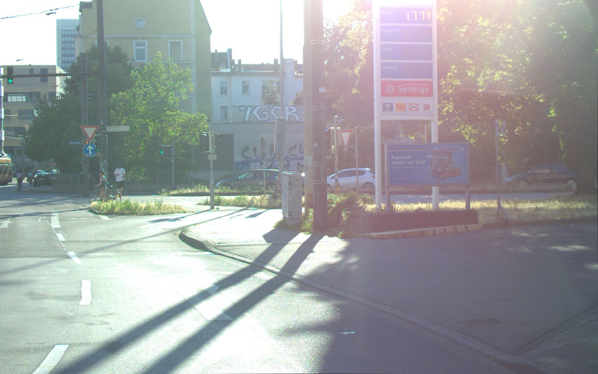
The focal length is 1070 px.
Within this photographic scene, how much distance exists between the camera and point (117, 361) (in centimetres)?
884

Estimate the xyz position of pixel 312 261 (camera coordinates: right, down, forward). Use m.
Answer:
(0.27, 1.35, 18.68)

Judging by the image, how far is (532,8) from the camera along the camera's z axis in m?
39.1

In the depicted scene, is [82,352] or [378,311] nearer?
[82,352]

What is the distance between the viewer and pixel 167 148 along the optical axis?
7508 cm

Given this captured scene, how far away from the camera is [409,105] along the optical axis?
29.5 meters

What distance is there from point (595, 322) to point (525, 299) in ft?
6.08

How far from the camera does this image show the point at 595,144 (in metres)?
38.6

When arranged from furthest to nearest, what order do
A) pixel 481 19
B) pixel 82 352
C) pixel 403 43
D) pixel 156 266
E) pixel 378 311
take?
pixel 481 19, pixel 403 43, pixel 156 266, pixel 378 311, pixel 82 352

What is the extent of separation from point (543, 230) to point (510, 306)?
1073 centimetres

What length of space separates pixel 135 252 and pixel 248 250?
234cm

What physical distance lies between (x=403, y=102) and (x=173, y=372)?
21.8 meters

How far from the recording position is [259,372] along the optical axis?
27.7ft

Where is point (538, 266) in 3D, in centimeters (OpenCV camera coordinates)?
(346, 118, 1532)

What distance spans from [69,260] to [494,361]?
12183mm

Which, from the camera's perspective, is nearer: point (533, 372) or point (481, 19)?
point (533, 372)

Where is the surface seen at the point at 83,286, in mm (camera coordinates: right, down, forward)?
(-3032, 1454, 15185)

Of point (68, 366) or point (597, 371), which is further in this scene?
point (68, 366)

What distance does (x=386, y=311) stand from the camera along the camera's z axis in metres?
12.4

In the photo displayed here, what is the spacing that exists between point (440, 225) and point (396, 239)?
1913 mm

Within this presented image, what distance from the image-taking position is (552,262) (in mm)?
15733

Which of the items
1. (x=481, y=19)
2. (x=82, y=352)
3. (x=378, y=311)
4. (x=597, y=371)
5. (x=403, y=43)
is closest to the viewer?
(x=597, y=371)

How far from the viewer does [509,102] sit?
34294mm
